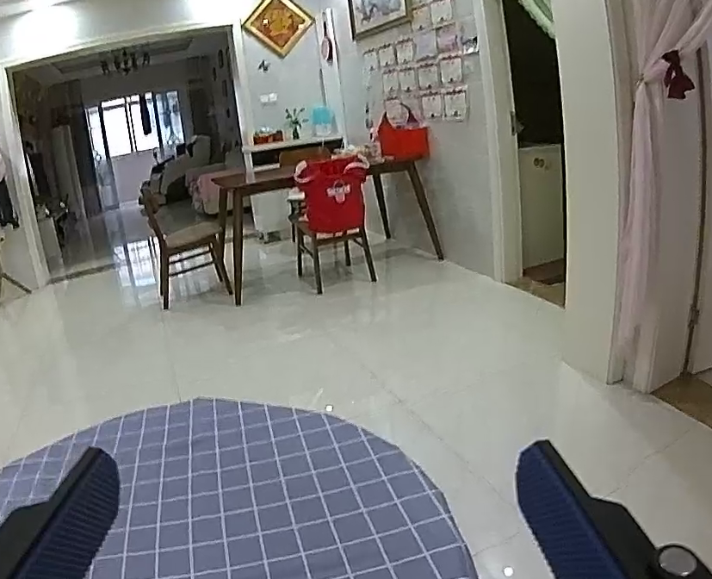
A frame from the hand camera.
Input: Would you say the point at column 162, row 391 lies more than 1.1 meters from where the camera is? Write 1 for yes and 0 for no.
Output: 1
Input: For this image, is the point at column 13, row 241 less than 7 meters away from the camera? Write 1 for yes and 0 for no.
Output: 1
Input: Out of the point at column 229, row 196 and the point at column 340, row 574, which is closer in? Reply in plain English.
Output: The point at column 340, row 574, I think.
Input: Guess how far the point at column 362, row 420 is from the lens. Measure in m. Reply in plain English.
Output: 1.87 meters or so.
